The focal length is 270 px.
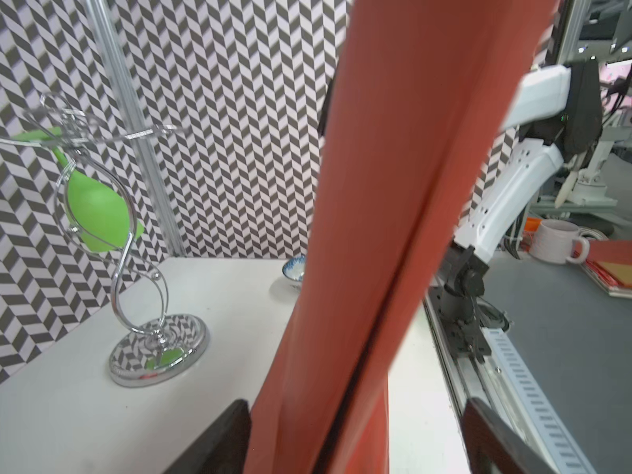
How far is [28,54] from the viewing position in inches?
20.58

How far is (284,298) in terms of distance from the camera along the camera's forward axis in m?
0.588

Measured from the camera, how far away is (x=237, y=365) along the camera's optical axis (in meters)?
0.442

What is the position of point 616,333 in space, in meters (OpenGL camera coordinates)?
(0.553, -0.164, -0.421)

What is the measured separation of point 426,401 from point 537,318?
0.308 metres

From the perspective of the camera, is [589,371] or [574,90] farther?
[589,371]

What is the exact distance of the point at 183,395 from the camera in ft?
1.316

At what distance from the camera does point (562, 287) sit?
0.547 meters

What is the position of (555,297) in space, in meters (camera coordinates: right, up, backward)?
(0.521, -0.122, -0.518)

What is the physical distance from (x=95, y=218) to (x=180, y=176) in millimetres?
377

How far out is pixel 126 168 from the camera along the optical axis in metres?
0.706

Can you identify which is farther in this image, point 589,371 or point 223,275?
point 223,275

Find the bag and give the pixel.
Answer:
(372, 245)

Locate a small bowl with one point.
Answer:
(295,271)

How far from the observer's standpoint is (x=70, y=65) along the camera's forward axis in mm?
589

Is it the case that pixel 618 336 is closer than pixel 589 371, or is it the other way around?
pixel 589 371

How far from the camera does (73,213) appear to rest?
395mm

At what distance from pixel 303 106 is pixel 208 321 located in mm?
505

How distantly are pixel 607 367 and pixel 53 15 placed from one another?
1.109 m
